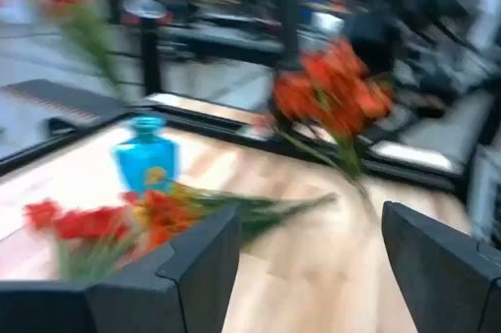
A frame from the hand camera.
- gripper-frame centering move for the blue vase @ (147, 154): 197 millimetres to the left; 86 millimetres down
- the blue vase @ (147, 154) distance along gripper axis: 309 millimetres
